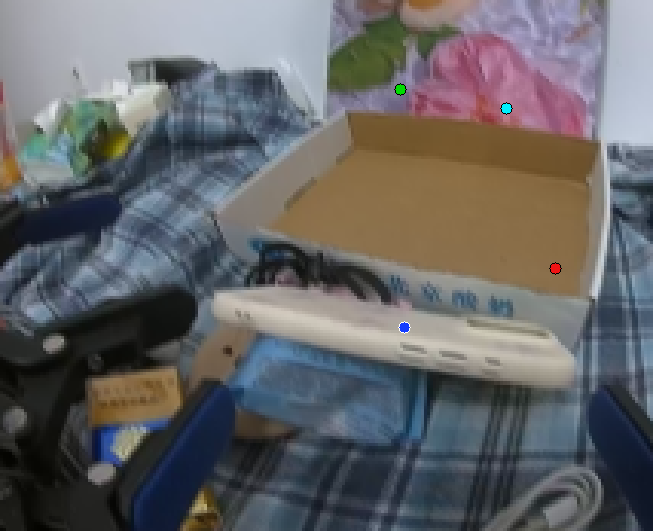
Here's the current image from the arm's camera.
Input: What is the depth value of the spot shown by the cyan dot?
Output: Approximately 34.8 cm
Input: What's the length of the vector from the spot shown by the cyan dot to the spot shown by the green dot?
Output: Approximately 11.6 cm
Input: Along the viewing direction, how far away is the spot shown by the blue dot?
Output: Approximately 15.3 cm
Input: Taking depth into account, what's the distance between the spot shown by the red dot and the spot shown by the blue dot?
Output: Approximately 13.9 cm
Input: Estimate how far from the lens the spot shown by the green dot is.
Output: Approximately 40.8 cm
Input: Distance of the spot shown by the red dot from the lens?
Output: Approximately 23.2 cm
